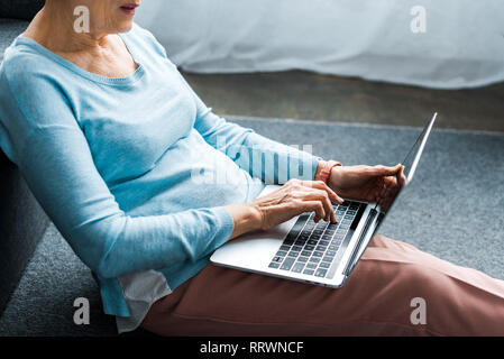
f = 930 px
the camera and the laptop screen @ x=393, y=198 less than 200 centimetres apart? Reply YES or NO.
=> YES.
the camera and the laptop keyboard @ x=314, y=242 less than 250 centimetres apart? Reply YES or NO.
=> YES.
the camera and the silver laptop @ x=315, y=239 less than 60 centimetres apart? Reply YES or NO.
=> NO.
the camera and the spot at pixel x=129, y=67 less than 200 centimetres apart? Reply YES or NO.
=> YES.
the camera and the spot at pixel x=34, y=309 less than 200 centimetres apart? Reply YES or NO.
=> YES.
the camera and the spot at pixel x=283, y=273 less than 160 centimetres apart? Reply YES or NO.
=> YES.
